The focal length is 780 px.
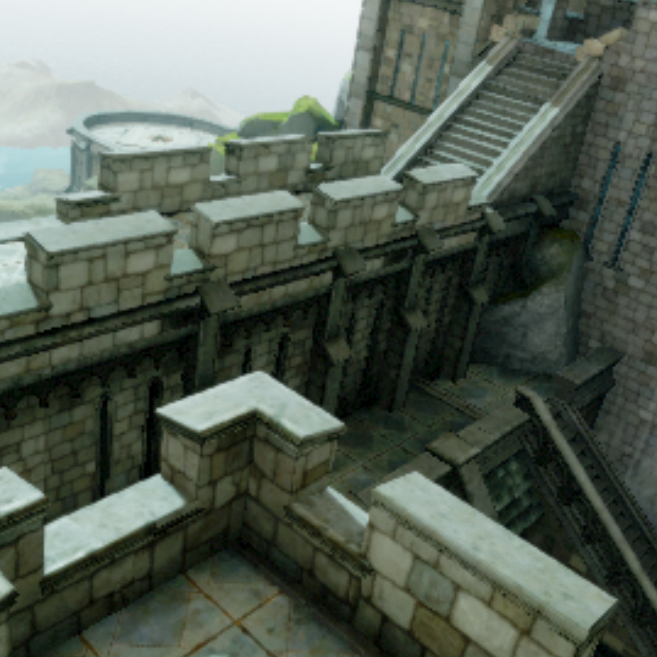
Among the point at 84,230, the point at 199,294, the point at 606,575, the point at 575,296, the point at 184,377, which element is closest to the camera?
the point at 84,230

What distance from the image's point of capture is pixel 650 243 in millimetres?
22489

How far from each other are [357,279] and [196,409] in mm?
9841

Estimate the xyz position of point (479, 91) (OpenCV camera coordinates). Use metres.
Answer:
(4.54, -7.07, 23.04)

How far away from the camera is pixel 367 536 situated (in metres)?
6.94

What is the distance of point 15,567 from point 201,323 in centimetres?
799

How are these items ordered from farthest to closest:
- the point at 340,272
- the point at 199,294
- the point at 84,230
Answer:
the point at 340,272 → the point at 199,294 → the point at 84,230

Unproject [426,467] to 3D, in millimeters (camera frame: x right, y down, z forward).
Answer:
(2136, 3005, 16900)

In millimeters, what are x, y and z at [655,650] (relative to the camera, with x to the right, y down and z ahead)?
(8029, 7880, 18957)

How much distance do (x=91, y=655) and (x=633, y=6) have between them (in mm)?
24990

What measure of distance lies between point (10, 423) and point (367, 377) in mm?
9392

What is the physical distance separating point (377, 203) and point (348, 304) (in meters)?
2.43

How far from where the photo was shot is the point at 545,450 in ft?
64.0

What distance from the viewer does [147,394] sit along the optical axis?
46.1 feet

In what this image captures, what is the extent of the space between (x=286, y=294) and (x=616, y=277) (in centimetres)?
1251

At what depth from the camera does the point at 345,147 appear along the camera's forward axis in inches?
795

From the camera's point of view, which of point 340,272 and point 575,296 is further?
point 575,296

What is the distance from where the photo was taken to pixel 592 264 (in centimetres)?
2387

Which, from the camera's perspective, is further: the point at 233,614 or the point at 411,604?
the point at 233,614

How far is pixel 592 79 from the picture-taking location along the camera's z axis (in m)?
22.0

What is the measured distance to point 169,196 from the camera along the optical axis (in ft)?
54.7

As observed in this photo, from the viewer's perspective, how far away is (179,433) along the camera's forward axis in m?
7.32

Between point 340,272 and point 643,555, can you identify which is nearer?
point 340,272
